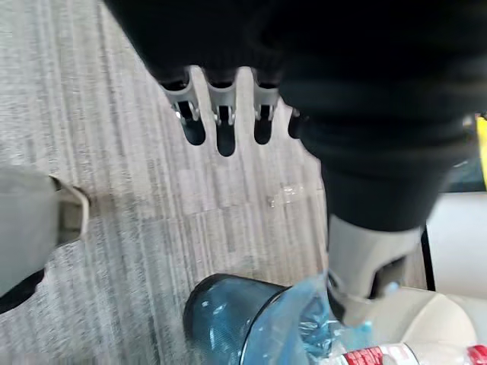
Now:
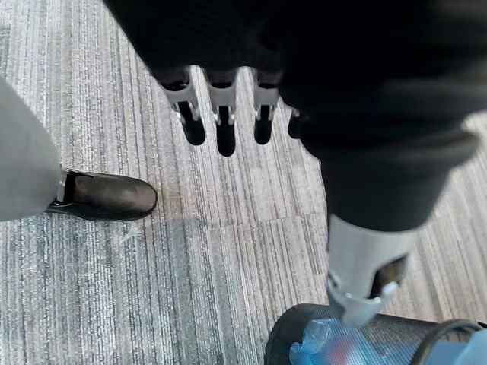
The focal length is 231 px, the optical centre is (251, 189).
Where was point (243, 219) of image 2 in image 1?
[172, 214]
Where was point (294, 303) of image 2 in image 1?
[212, 274]
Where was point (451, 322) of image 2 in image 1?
[282, 292]
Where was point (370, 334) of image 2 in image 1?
[247, 298]
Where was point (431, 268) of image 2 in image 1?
[320, 240]
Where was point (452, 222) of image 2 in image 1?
hidden
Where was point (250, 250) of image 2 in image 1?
[178, 238]
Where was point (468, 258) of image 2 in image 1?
hidden
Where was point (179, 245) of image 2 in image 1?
[115, 239]
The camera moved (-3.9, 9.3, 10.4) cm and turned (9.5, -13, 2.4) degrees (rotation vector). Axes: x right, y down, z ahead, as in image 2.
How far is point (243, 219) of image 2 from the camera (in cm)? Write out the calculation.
Match in image 1: (172, 214)
Lens distortion: small
Without the rotation = (172, 214) rotated by (-9.5, 13, -2.4) degrees = (228, 254)
Parallax in y = 254 - 219 = 35 px
Pixels from centre = 254 - 189 = 65 px
Depth = (focal length * move down - pixels from centre * move ahead) / parallax = (231 * 9.3 - 65 * 10.4) / 35 = (2148.3 - 676) / 35 = 1472.3 / 35 = 42.1 cm
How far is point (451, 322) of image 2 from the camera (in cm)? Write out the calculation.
Match in image 1: (282, 292)
Lens distortion: small
Without the rotation = (282, 292) rotated by (-9.5, 13, -2.4) degrees = (350, 348)
Parallax in x = 350 - 451 = -101 px
Pixels from centre = 350 - 251 = 99 px
Depth = (focal length * move right - pixels from centre * move ahead) / parallax = (231 * (-3.9) - 99 * 10.4) / (-101) = (-900.9 - 1029.6) / (-101) = -1930.5 / (-101) = 19.1 cm
